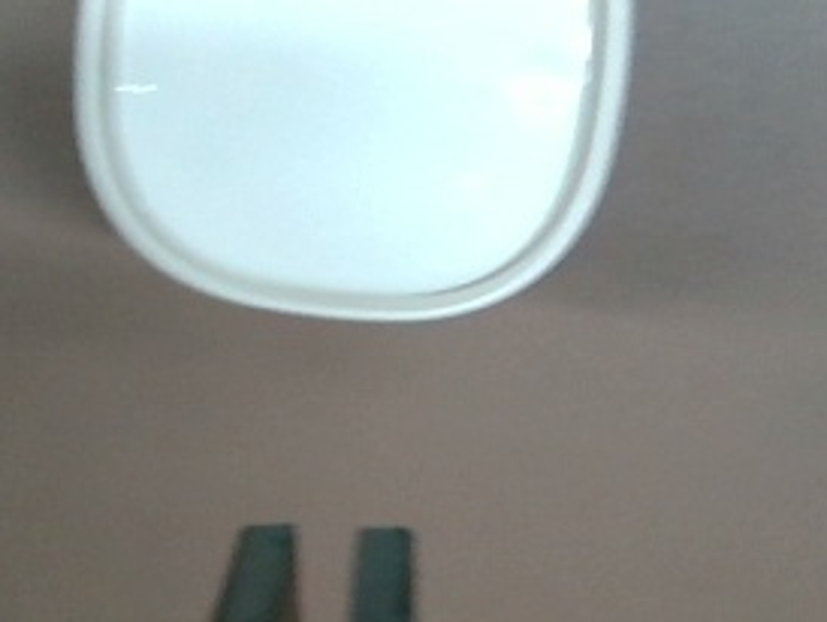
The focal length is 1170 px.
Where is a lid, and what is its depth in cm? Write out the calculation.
Location: (354, 13)
Endpoints: (80, 25), (624, 70)
Span in the image = sqrt((624 - 80)^2 + (70 - 25)^2) = 546 px
True span ≈ 12.7 cm
Depth = focal length * true span / span in the image = 1170 * 12.7 / 546 = 27.2 cm
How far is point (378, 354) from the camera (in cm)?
41.9
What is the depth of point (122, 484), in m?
0.425
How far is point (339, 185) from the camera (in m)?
0.283
